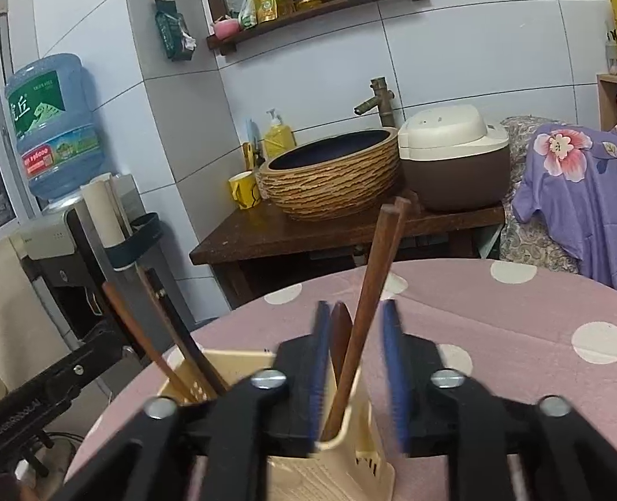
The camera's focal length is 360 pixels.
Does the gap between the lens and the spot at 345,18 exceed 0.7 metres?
yes

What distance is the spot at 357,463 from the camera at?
0.185 metres

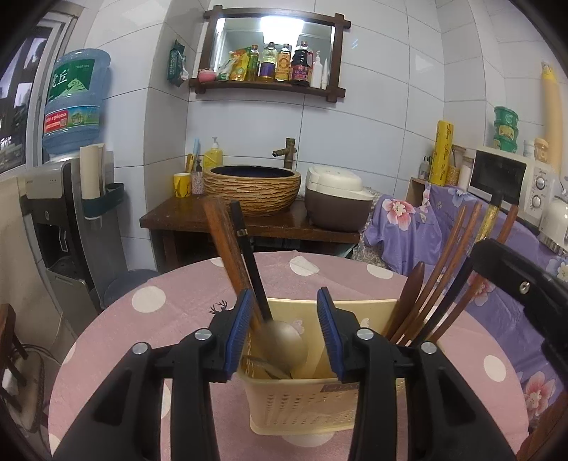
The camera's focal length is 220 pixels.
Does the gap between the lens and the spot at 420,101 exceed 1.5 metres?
no

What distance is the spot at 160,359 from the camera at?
0.065 metres

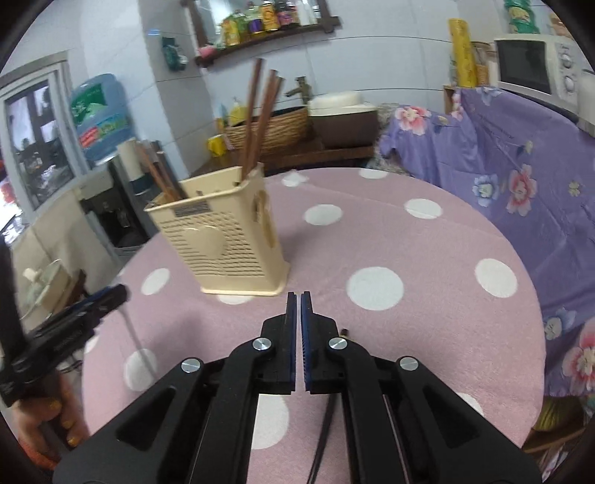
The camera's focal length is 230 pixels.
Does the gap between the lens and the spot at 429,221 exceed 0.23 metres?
yes

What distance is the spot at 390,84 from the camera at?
0.889 metres

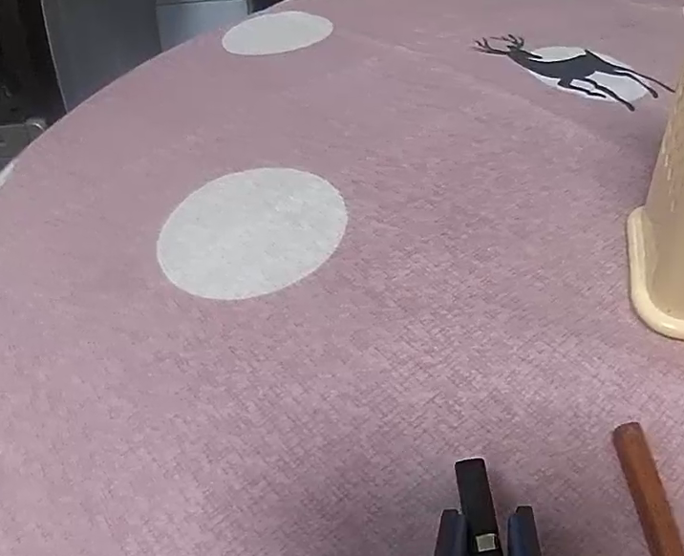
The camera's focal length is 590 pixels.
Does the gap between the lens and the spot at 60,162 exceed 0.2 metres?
yes

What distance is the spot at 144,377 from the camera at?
0.164 metres

